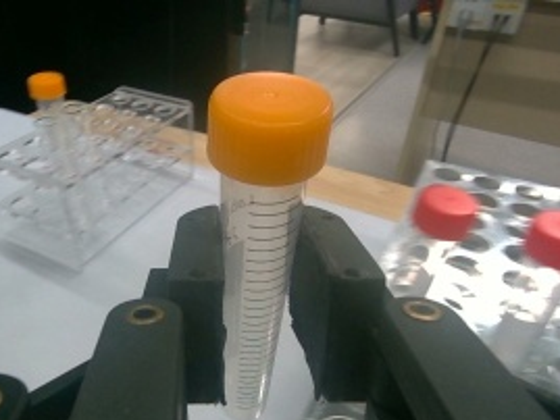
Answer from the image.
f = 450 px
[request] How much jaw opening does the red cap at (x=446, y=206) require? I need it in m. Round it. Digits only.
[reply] 0.02
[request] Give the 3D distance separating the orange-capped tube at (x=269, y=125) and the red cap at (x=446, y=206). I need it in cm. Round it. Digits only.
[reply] 12
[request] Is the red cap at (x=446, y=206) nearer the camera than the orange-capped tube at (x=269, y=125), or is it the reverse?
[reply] orange-capped tube
